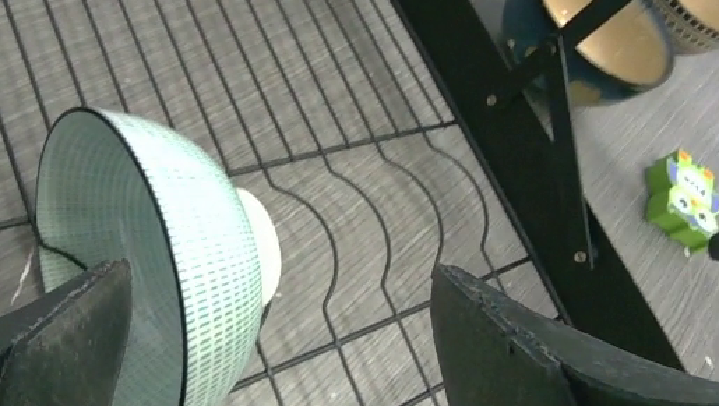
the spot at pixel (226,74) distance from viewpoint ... 32.4 centimetres
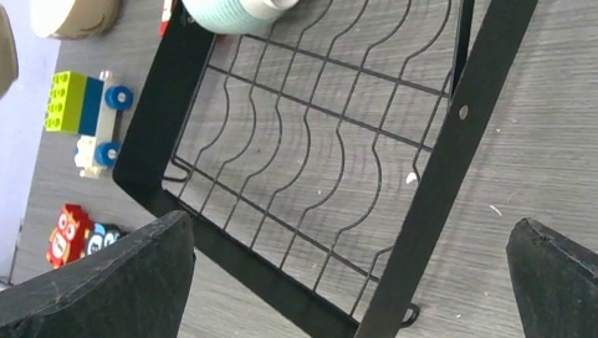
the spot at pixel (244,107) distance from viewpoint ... 49.3 centimetres
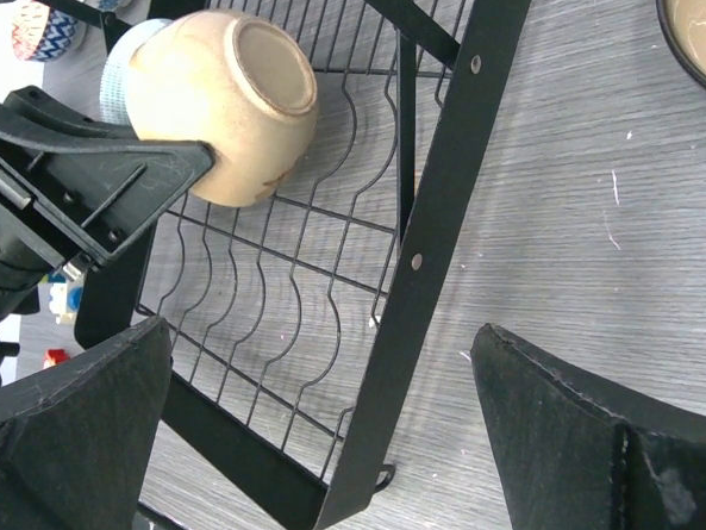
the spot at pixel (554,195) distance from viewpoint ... 26.4 centimetres
